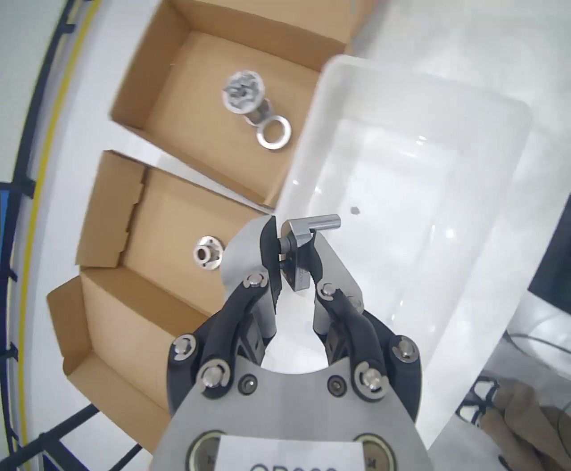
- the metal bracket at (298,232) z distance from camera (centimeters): 12.6
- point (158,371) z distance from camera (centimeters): 35.5
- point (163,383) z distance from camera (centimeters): 36.5
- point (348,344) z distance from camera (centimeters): 7.1
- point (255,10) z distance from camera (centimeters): 24.0
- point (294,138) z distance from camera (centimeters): 30.3
